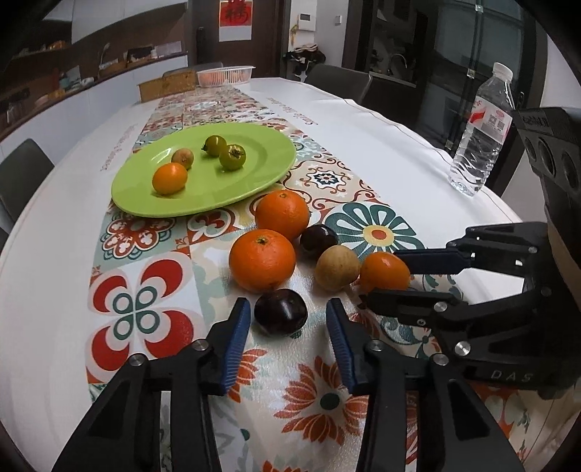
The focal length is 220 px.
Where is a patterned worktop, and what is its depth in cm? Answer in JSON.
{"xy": [363, 153], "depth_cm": 29.3}
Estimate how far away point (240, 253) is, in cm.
12.4
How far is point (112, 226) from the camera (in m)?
0.173
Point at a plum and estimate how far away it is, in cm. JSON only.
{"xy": [280, 315], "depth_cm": 11.0}
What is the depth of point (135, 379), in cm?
5.2
